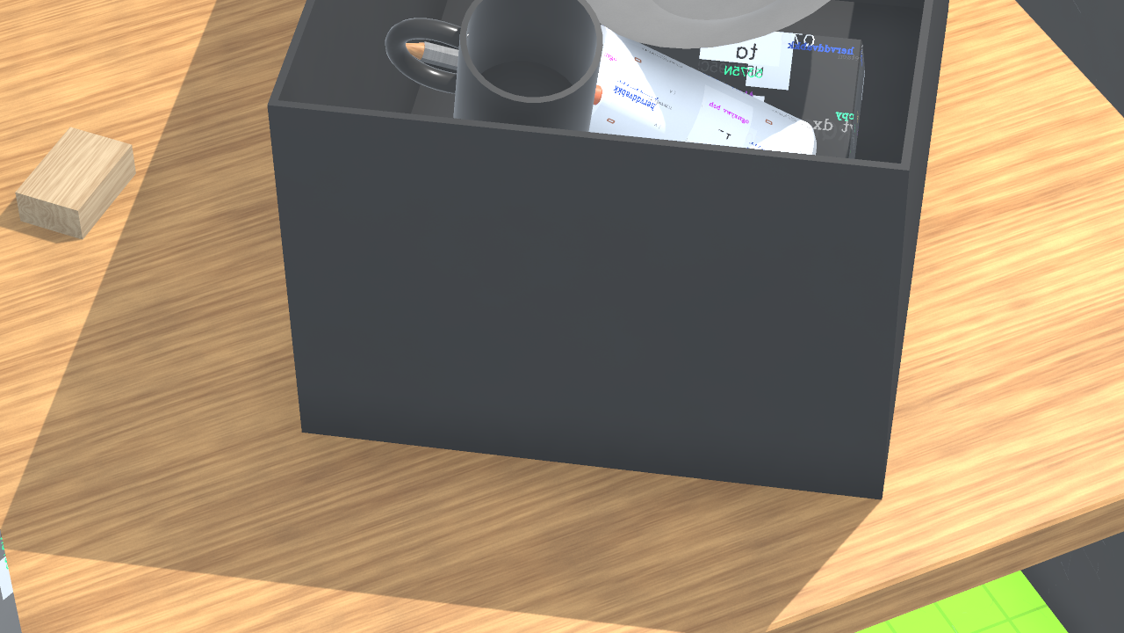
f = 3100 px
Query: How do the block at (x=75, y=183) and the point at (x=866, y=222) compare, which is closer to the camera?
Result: the point at (x=866, y=222)
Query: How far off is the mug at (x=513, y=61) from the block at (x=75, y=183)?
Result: about 0.30 m
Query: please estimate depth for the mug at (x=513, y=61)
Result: about 1.54 m
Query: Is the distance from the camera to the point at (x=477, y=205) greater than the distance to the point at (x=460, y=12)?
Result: no
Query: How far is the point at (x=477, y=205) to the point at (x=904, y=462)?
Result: about 0.27 m
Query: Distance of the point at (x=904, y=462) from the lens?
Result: about 1.58 m
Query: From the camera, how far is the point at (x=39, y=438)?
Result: about 1.60 m
